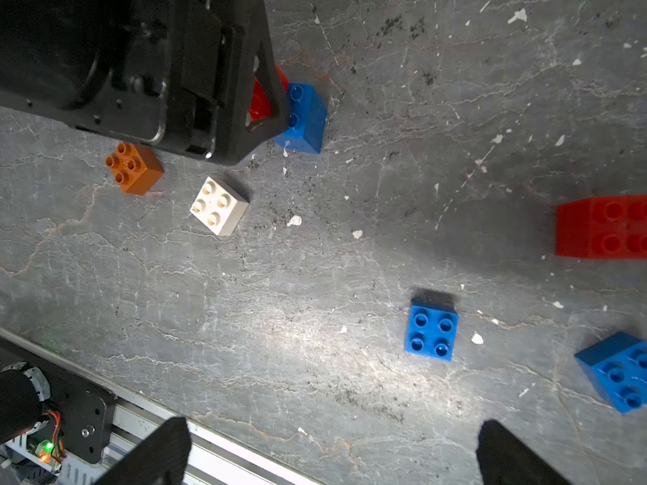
Forward gap along the gripper's axis between gripper tips and the loose blue brick at pixel <431, 330>? Report lengths in m. Leave out the unit. 0.099
In image terms, is the loose blue brick at pixel <431, 330> left of the end effector? Reply YES or NO. NO
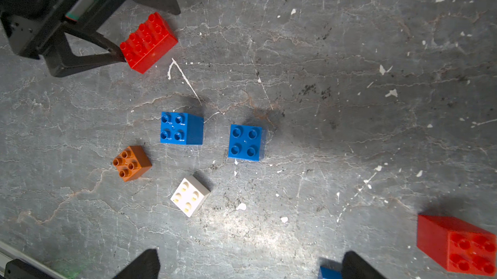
Forward gap along the gripper's axis between gripper tips and the red square? Report lengths in m. Leave out the unit. 0.042
In image terms, is the red square left of the end effector? Reply YES or NO. NO
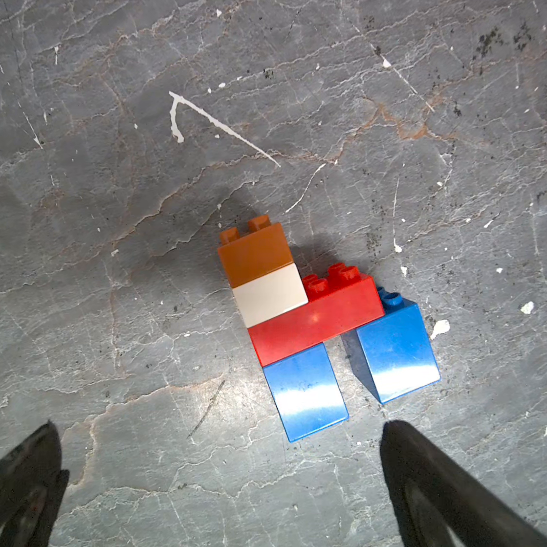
Forward gap along the gripper's axis between gripper tips and the red bar? Report lengths in m. Leave out the unit. 0.063
In image terms, is the brown brick at pixel <253, 253> left of the end effector? Reply YES or NO. NO
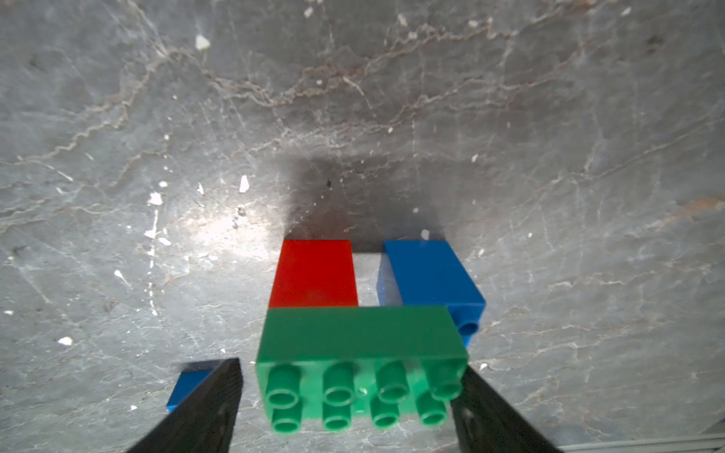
Forward gap along the gripper's axis between gripper tips and the red brick at pixel <313, 274>? Report lengths in m. Leave out the unit. 0.022
In image terms, is the red brick at pixel <313, 274> left of the end effector? Reply YES or NO. YES
